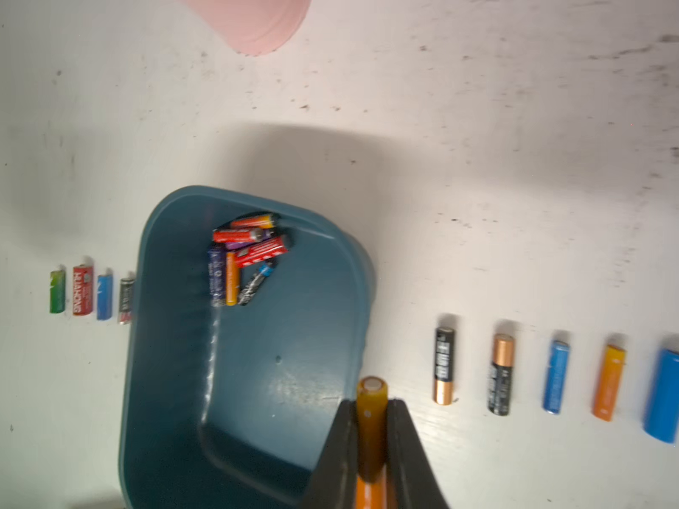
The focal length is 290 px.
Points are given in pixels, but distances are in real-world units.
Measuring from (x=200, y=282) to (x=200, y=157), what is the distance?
102 mm

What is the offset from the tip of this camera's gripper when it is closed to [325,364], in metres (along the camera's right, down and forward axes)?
(-0.019, 0.032, 0.137)

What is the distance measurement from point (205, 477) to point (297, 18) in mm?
362

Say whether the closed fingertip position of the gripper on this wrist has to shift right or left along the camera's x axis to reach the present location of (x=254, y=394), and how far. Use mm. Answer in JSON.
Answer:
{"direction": "left", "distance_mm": 81}

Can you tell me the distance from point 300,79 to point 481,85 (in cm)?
13.4

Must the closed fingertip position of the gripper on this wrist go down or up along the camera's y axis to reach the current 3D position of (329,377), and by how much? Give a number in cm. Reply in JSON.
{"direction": "down", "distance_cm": 4.2}

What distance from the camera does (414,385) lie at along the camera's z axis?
21.0 centimetres

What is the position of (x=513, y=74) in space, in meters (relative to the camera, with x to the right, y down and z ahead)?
(0.114, -0.110, 0.177)

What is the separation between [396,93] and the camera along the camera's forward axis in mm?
202

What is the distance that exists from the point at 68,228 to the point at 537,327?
442 mm

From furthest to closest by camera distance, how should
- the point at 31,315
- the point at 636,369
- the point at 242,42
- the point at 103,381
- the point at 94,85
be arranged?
1. the point at 31,315
2. the point at 103,381
3. the point at 94,85
4. the point at 242,42
5. the point at 636,369

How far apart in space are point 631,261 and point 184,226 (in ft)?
0.977

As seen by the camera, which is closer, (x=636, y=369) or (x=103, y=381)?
(x=636, y=369)

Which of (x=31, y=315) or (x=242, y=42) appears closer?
(x=242, y=42)

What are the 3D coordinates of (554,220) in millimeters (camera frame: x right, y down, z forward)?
(139, -20, 173)

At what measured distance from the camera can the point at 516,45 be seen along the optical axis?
175 mm

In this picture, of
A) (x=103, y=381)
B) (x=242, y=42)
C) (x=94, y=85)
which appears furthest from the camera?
(x=103, y=381)

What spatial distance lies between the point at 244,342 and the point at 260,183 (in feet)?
0.422

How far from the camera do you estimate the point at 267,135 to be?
0.239 meters

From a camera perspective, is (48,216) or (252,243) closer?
(252,243)

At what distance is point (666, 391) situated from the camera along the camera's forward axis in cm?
15.1

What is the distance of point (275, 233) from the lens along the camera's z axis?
0.234m

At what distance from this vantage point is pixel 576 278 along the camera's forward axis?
17.1cm

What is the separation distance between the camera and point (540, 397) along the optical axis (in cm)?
18.2

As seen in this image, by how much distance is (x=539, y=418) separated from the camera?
0.183 metres

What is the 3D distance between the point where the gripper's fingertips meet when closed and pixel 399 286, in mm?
124

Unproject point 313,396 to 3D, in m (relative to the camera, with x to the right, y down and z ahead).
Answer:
(-0.020, 0.109, 0.238)
